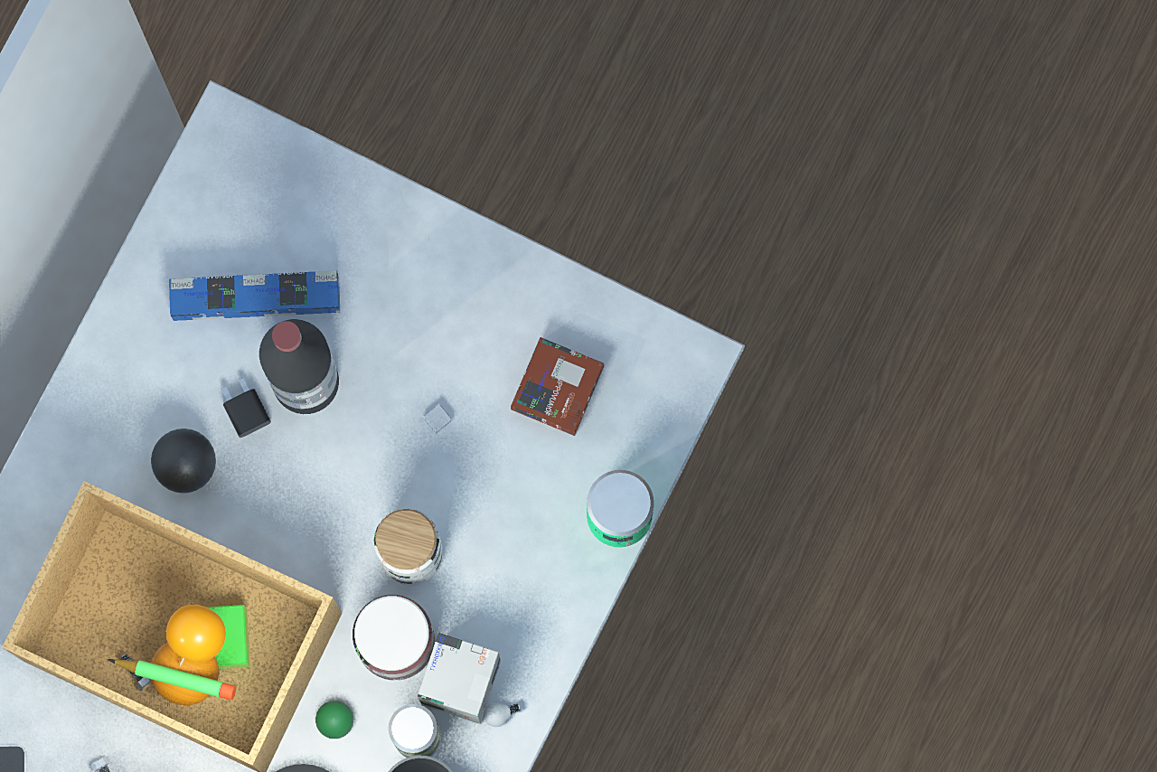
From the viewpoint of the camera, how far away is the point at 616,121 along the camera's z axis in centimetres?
510.0

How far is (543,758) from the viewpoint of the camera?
16.294ft

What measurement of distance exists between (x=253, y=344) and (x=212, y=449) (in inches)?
5.51

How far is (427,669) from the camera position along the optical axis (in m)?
4.261

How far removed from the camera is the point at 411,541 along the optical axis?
4.261 metres

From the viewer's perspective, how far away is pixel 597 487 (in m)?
4.303

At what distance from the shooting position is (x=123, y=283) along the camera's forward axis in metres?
4.452

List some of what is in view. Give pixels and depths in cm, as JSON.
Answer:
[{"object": "marker", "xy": [178, 678], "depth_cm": 425.1}, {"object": "bottle", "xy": [299, 366], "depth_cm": 421.1}]

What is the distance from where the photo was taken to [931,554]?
500.9cm

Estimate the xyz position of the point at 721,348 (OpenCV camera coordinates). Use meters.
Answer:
(0.163, -0.043, 4.440)

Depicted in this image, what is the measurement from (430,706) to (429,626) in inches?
3.93

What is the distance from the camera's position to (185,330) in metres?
4.443

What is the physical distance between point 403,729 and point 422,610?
145mm

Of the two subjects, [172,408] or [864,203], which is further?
[864,203]

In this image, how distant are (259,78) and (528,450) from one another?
91.1cm

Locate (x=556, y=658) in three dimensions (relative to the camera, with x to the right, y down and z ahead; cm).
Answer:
(-2.5, 30.6, 438.3)

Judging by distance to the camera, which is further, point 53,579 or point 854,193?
point 854,193
